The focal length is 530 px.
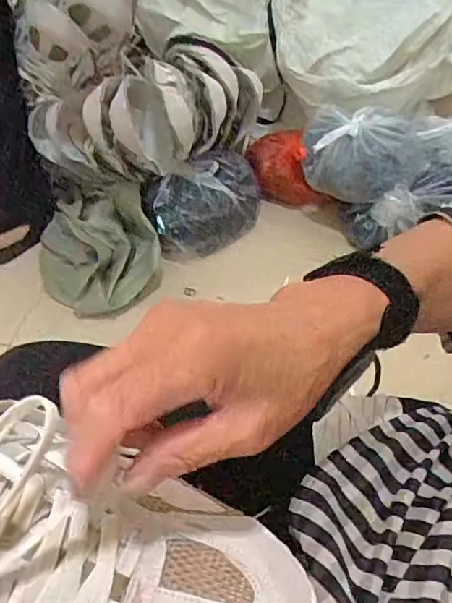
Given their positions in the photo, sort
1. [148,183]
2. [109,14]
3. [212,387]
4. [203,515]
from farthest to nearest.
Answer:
[148,183] → [109,14] → [203,515] → [212,387]

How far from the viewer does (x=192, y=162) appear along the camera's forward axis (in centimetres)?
104.1

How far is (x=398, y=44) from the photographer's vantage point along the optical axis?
104.0cm

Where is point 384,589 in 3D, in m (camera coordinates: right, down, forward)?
(0.084, 0.154, 0.267)

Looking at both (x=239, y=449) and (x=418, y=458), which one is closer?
(x=239, y=449)

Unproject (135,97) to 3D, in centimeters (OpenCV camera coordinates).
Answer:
(-15.5, -35.4, 96.1)

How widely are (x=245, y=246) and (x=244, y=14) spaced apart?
0.535 meters

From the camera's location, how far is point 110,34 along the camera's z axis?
3.183 ft

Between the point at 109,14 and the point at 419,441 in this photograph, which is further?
the point at 109,14

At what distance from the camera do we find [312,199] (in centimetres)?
114.2

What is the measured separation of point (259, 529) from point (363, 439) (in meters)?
0.105

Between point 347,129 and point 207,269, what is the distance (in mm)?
377

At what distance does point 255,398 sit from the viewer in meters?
0.213

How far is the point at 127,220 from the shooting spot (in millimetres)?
1127

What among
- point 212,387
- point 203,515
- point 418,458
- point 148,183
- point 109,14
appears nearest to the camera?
point 212,387

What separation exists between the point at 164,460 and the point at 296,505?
13.6 centimetres

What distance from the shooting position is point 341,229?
3.708ft

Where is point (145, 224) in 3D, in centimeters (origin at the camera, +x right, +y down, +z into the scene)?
(-15.0, -14.5, 103.6)

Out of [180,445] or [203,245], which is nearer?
[180,445]

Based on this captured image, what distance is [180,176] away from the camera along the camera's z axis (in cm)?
104.5

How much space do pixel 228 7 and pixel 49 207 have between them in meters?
0.568

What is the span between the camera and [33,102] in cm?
100.5

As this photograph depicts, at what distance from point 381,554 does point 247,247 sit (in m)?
0.856
